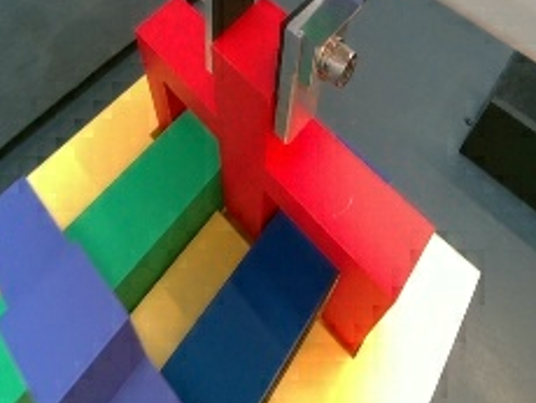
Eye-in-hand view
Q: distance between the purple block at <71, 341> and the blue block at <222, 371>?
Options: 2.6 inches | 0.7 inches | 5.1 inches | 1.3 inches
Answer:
2.6 inches
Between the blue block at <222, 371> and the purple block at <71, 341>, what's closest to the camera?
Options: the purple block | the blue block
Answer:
the purple block
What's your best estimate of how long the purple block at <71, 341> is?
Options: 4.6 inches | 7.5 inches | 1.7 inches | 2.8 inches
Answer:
1.7 inches
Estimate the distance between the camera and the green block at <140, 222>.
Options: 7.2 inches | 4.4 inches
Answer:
7.2 inches
